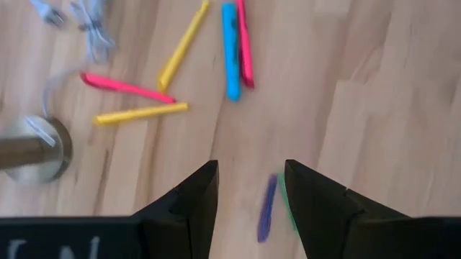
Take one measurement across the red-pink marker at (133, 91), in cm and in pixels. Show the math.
Physical size ~ 13.8 cm
Edges: (80, 76), (173, 103)
Size in the image = sqrt((173 - 80)**2 + (103 - 76)**2) = 97 px
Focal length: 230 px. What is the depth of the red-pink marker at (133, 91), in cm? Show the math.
Depth = focal length * physical size / size in the image = 230 * 13.8 / 97 = 32.7 cm
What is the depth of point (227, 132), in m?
0.308
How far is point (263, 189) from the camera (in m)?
0.305
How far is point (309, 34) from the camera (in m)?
0.296
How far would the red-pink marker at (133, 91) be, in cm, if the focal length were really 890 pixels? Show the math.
Depth = focal length * physical size / size in the image = 890 * 13.8 / 97 = 126.6 cm
